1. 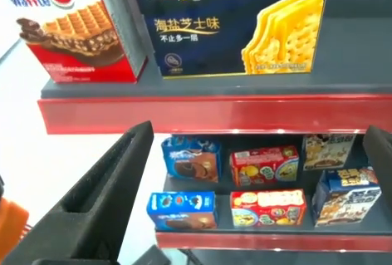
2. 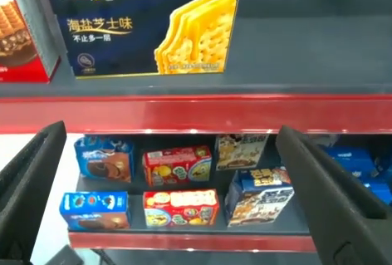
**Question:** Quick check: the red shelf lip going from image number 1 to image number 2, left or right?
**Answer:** left

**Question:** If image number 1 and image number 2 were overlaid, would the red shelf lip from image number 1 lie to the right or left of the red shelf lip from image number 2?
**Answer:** right

